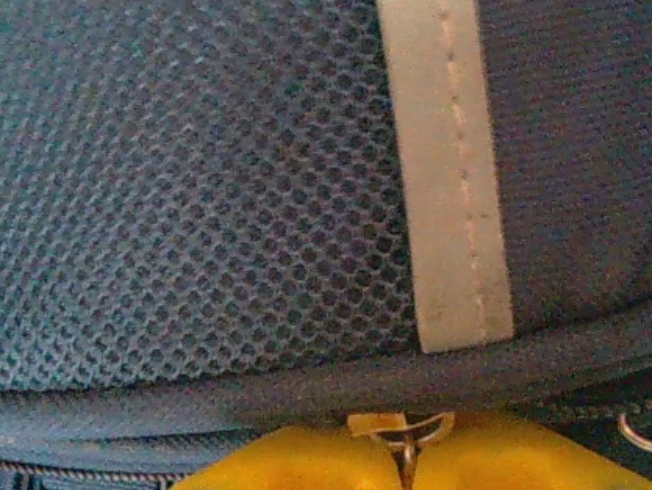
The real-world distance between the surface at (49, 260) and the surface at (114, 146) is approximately 1.9 cm.
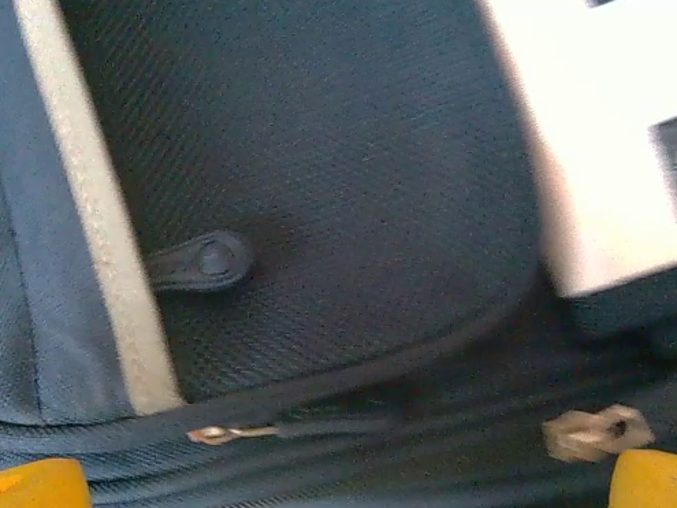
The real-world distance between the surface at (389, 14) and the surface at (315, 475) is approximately 12.5 cm.
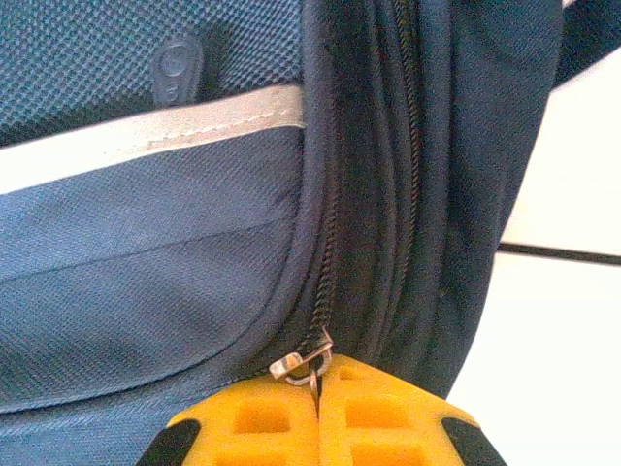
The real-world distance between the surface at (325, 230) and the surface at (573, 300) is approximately 10.5 cm.
